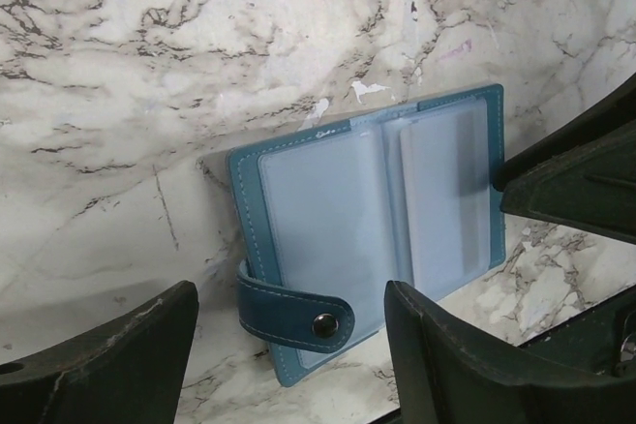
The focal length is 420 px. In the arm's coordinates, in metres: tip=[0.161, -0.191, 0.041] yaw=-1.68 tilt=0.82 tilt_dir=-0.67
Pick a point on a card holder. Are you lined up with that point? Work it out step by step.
Card holder: at (367, 198)
Where the gripper would land if it went straight down: (291, 289)
Gap right in the image ≈ 0.047 m
Gap up in the image ≈ 0.027 m
Image right, in the arm's axes = (cos(yaw), sin(yaw)) = (cos(-1.68), sin(-1.68)) = (-0.109, -0.994)
Image up, in the arm's axes = (-sin(yaw), cos(yaw)) = (0.994, -0.109)
Move = gap right × image right + gap up × image up = 0.047 × (-0.109, -0.994) + 0.027 × (0.994, -0.109) = (0.022, -0.050) m
Goal = tip + move = (0.161, -0.191) + (0.022, -0.050) = (0.183, -0.241) m
Length of the move = √(0.022² + (-0.050)²) = 0.055 m
Lined up (within 0.02 m)? 0.055 ≥ 0.02, so no
